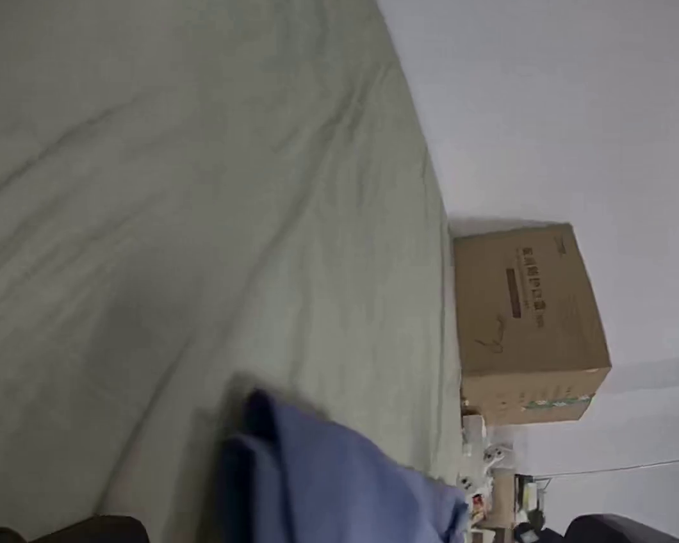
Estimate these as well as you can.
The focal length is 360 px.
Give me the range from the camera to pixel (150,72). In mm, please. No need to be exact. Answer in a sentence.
Pixel (150,72) sits about 122 mm away.
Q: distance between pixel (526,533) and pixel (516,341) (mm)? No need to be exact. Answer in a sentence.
I get 741 mm.
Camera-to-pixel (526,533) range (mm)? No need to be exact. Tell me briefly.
Estimated at 379 mm.
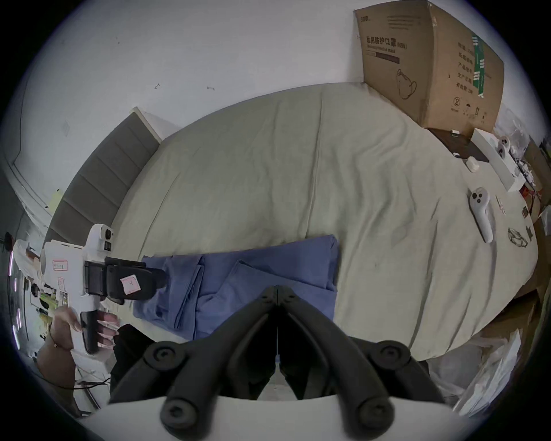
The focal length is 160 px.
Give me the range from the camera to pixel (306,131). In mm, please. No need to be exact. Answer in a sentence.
Pixel (306,131) sits about 444 mm away.
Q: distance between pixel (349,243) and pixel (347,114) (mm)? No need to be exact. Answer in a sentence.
I get 470 mm.
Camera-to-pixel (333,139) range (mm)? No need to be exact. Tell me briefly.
Estimated at 393 mm.
